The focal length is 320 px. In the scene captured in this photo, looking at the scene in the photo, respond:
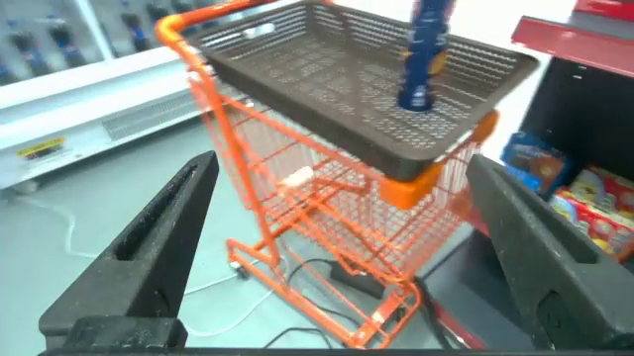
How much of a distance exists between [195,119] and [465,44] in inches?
62.12

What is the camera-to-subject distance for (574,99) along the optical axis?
0.692m

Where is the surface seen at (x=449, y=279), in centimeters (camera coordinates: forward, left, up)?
(105.7, -43.5, -31.7)

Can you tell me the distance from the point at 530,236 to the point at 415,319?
104.9 centimetres

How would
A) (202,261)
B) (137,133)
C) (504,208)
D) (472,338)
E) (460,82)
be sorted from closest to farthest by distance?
(504,208) < (460,82) < (472,338) < (202,261) < (137,133)

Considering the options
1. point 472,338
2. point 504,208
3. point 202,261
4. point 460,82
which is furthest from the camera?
point 202,261

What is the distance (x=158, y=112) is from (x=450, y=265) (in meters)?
1.546

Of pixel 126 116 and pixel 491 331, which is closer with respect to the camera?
pixel 491 331

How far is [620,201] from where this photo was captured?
673 mm

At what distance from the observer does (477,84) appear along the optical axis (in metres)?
0.581

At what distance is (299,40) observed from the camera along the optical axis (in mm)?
775

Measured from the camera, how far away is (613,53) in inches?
17.49

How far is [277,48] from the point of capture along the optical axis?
29.79 inches

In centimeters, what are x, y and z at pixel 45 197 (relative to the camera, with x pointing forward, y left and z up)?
(149.3, 126.7, -6.8)

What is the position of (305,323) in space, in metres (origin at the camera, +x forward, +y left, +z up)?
(1.045, 0.036, -0.458)

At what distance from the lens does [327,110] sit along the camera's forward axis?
436mm

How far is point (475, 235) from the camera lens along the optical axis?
3.752ft

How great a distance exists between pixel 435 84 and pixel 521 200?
588 mm

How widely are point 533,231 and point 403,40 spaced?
649mm

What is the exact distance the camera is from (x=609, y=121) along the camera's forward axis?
2.173 ft

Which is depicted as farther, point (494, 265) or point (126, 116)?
point (126, 116)

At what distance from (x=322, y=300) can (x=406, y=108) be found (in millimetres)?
780

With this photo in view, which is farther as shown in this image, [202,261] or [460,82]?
[202,261]
